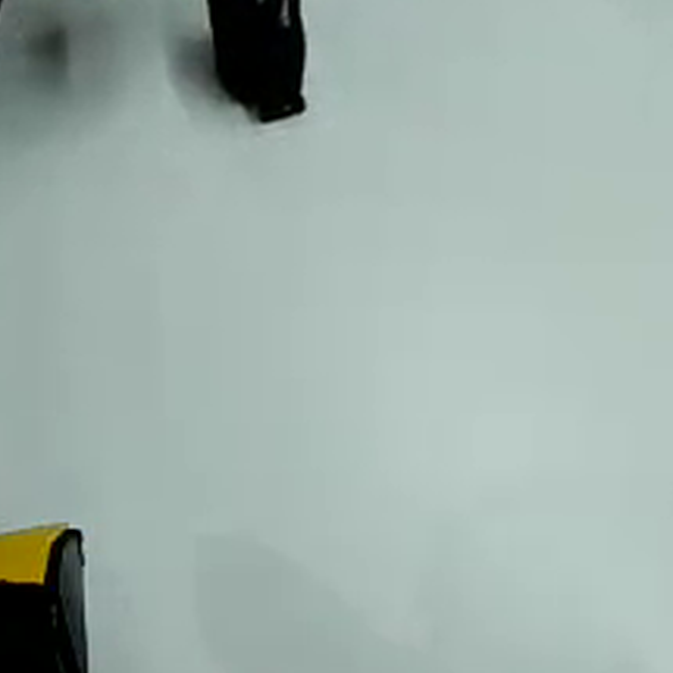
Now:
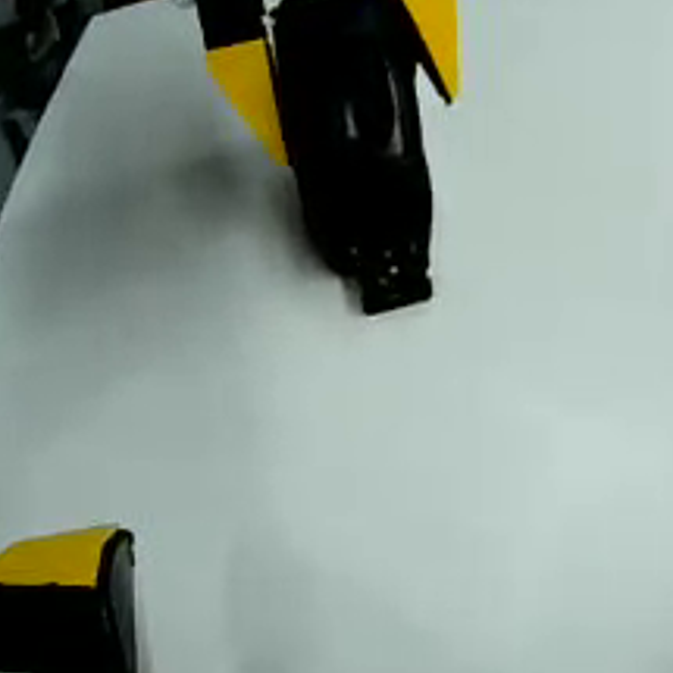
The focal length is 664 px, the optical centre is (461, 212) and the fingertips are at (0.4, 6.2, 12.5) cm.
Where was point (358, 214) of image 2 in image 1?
[255, 62]
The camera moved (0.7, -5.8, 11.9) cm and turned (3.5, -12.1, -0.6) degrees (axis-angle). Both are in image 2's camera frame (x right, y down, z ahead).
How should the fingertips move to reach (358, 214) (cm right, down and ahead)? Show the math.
In image 1: (255, 62)
Lens distortion: too large to triangulate
Depth by eye ≈ 21.4 cm
Right of the camera = (x - centre x) · depth / focal length = (358 - 461) · 21.4 / 664 = -3.3 cm
Down from the camera = (y - centre y) · depth / focal length = (214 - 212) · 21.4 / 664 = 0.1 cm
From the fingertips = (right, down, depth) - fingertips = (-3.3, 0.1, 21.4) - (0.4, 6.2, 12.5) = (-3.7, -6.1, 8.9) cm
Between the fingers? no
